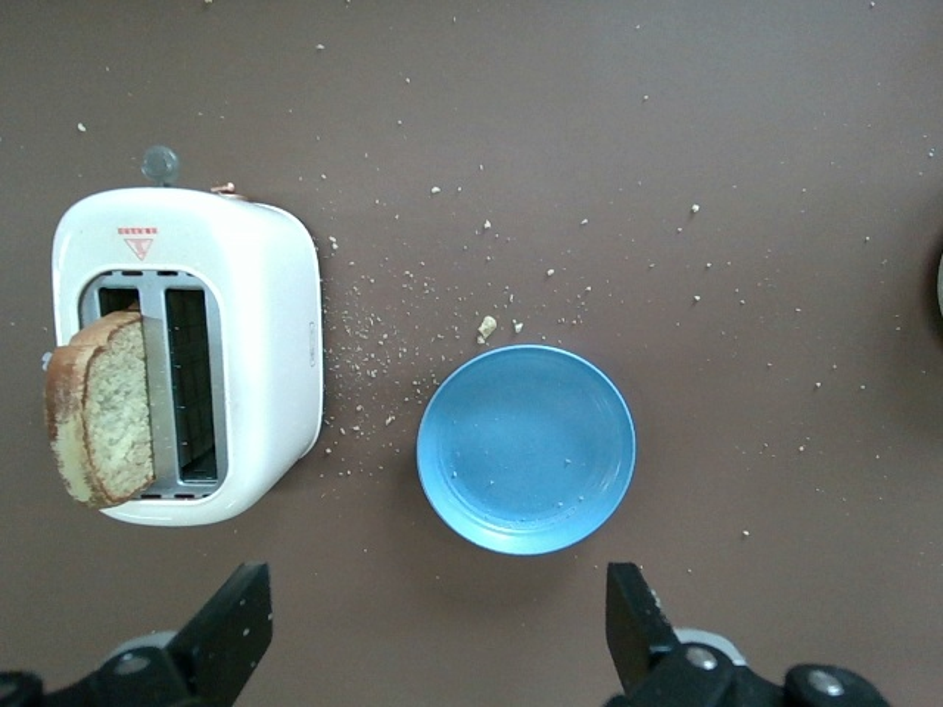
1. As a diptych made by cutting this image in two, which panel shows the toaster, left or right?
left
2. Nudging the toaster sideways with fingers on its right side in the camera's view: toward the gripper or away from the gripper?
away from the gripper
